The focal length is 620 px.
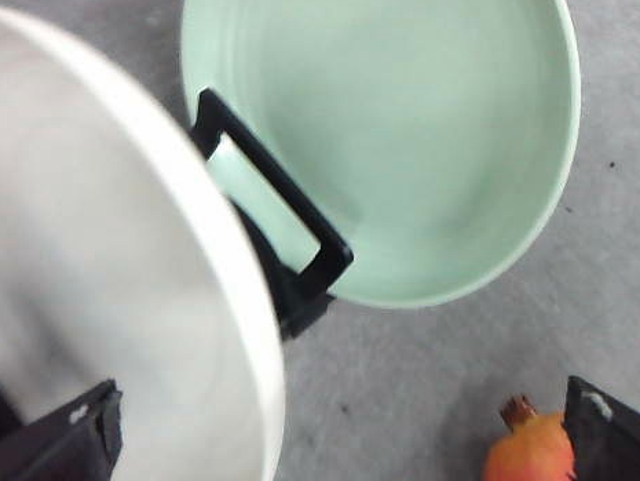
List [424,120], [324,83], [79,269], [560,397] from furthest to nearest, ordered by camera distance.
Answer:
1. [560,397]
2. [324,83]
3. [424,120]
4. [79,269]

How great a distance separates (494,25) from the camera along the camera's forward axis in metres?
0.253

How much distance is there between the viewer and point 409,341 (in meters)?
0.360

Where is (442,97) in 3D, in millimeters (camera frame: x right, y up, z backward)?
(55, 65, -282)

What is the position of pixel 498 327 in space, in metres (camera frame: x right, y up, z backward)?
(0.108, -0.052, -0.373)

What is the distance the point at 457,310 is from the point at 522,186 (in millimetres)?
130

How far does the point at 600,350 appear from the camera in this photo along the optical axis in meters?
0.380

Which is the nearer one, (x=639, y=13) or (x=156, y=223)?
(x=156, y=223)

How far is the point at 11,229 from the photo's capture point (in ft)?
0.894

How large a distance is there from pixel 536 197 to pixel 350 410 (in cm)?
15.8

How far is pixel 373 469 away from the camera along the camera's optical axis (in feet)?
1.087

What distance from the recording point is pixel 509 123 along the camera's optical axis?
10.28 inches

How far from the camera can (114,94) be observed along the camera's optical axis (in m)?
0.160

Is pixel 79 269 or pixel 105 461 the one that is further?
pixel 79 269

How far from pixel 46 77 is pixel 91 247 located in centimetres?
6.8

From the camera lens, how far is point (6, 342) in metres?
0.297

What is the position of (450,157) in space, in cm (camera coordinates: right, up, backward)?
(6.0, 3.8, -28.7)

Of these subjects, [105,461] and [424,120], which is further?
[424,120]

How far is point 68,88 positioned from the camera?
0.676ft

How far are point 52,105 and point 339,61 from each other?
0.139 metres

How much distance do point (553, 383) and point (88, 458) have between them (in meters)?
0.318

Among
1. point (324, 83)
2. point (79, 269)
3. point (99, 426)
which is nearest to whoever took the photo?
point (99, 426)

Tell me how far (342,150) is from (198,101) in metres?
0.074
